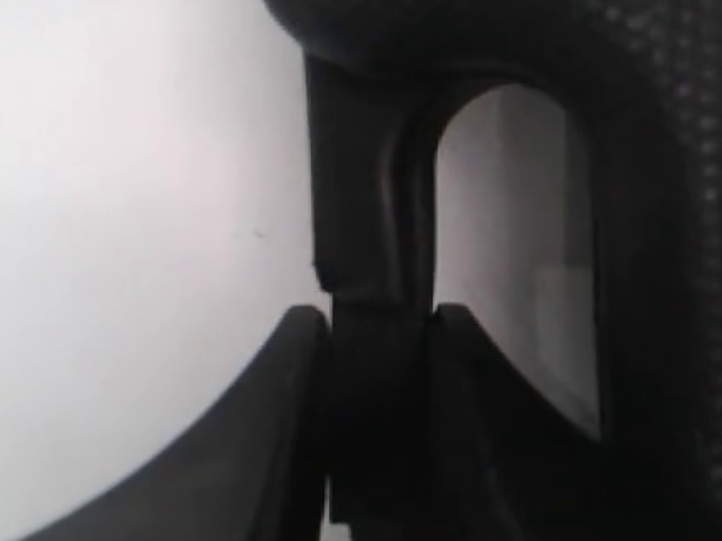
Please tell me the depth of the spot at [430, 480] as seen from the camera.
116 millimeters

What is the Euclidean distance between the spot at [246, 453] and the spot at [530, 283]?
79 millimeters

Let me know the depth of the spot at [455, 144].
146 millimeters

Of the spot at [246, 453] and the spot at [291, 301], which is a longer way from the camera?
the spot at [291, 301]

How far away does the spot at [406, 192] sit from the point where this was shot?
110 millimeters

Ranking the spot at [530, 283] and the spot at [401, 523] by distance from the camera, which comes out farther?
the spot at [530, 283]

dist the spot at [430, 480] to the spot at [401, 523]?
9 millimeters

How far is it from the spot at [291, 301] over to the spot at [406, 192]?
59 millimeters

